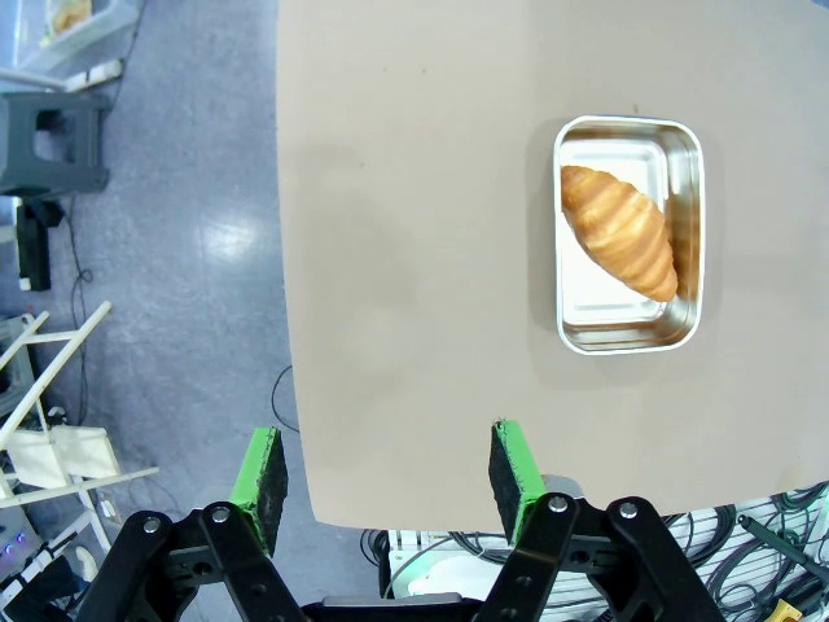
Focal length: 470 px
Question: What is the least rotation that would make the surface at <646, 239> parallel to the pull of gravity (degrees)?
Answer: 73 degrees

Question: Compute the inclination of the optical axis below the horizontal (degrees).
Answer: 75 degrees

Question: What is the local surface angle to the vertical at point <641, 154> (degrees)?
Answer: 87 degrees

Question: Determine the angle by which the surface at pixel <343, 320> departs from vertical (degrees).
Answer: 90 degrees

